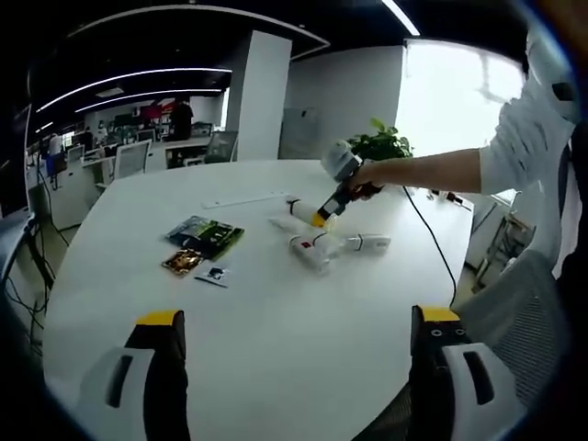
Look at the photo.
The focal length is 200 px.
how far away is the spot at column 209, row 333 from the camera in this shot
(Unit: cm) Roughly is fine. Return JSON.

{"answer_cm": 20}

Tell me by how much the spot at column 328, row 100 is farther from the camera than the spot at column 299, row 289. (Unit: cm) Roughly is fine. Return JSON.

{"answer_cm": 251}

Estimate the camera's range to the spot at column 324, row 82. (Unit: cm) Roughly is fine. Return JSON.

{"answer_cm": 275}

If I drew a straight line from the spot at column 324, row 82 to the spot at column 356, row 94, how long would it be (cm)? Roughly is fine. Return JSON.

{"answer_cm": 74}

Do you think the spot at column 356, row 94 or the spot at column 435, row 238 is closer to the camera? Return JSON.

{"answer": "spot at column 435, row 238"}

